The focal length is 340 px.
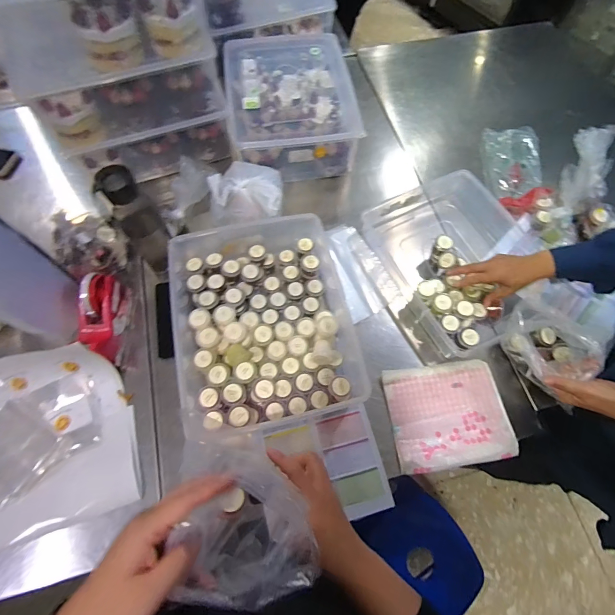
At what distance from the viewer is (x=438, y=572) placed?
739mm

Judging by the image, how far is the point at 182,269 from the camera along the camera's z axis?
0.637 m

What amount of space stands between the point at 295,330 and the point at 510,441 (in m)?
0.424

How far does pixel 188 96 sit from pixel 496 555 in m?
1.567

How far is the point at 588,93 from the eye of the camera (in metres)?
0.935

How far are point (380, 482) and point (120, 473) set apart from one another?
432 mm

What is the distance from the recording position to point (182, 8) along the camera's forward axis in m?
0.566

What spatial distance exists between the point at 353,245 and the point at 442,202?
0.239 m

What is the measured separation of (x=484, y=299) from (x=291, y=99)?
2.078ft

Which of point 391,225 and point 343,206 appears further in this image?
point 343,206

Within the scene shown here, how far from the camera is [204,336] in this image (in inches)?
23.51

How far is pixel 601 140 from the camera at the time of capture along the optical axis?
0.713 metres

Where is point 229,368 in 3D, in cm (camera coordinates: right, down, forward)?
(-13.2, 10.3, 57.2)

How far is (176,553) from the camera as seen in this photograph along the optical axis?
260 mm

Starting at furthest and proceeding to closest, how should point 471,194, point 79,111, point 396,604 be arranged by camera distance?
point 471,194 > point 79,111 > point 396,604

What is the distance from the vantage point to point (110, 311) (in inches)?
24.07

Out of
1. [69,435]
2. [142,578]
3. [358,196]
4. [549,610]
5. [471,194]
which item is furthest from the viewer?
[549,610]

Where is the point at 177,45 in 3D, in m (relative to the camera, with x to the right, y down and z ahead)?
(-0.228, -0.460, 0.595)

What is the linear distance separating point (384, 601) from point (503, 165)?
90.6cm

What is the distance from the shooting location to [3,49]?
0.569 m

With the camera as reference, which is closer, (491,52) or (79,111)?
(79,111)

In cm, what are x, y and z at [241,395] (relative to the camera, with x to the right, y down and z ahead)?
(-10.8, 14.5, 55.5)

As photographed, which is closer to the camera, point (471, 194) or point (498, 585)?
point (471, 194)
